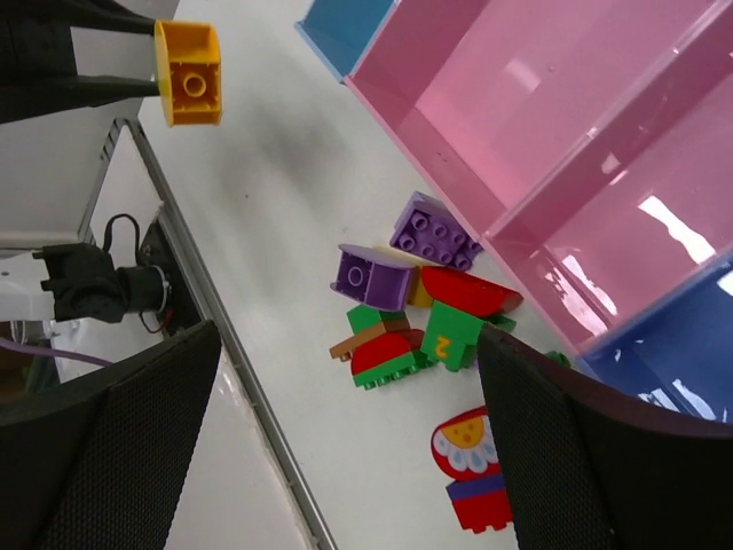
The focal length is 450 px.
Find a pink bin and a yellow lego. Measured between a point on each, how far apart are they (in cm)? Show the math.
Pink bin: pixel (566, 123), depth ≈ 27.3 cm
Yellow lego: pixel (187, 46), depth ≈ 27.3 cm
Offset in the image plane ≈ 23.7 cm
Depth offset = 27.3 - 27.3 = 0.0 cm
Total distance = sqrt(offset in the image plane^2 + depth offset^2) = sqrt(23.7^2 + 0.0^2) = 23.7 cm
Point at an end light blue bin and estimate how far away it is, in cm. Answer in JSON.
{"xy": [339, 29], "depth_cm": 34.9}
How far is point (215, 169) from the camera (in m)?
0.55
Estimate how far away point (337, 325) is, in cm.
41.3
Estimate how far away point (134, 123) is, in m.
0.71
